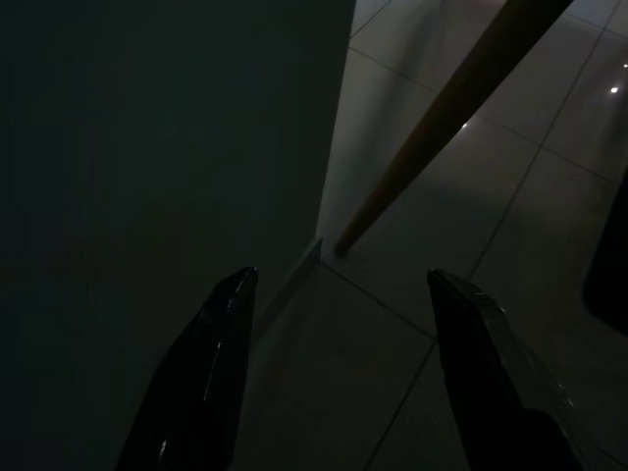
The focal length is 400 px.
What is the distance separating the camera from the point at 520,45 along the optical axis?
1.291ft

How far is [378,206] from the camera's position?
0.669 metres

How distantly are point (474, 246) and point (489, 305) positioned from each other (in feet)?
2.846

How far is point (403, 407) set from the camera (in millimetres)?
739

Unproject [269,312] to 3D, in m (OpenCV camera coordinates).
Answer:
(-0.089, 0.146, 0.731)

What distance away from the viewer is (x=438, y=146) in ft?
1.710

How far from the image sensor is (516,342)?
76 millimetres

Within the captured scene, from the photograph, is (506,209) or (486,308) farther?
(506,209)

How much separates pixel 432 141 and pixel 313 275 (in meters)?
0.427

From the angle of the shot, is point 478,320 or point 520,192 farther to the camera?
point 520,192

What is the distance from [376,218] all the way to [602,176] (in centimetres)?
69.0

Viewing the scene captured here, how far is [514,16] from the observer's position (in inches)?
15.01

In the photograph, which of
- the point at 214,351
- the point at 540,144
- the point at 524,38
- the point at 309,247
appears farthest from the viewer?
the point at 540,144

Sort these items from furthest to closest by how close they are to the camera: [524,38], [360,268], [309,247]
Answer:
[360,268] > [309,247] > [524,38]

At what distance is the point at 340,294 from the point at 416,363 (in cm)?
20.0

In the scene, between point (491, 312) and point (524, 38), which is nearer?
point (491, 312)

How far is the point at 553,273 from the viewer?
0.876m

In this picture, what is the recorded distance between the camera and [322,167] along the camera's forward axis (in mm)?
504

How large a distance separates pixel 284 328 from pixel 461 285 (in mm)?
734

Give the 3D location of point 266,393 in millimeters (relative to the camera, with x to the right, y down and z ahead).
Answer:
(-96, 299, 740)

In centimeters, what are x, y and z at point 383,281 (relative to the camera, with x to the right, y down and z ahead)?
(13.8, 10.3, 85.2)

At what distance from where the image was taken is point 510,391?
0.067 m

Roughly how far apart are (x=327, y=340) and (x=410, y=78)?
2.471 feet
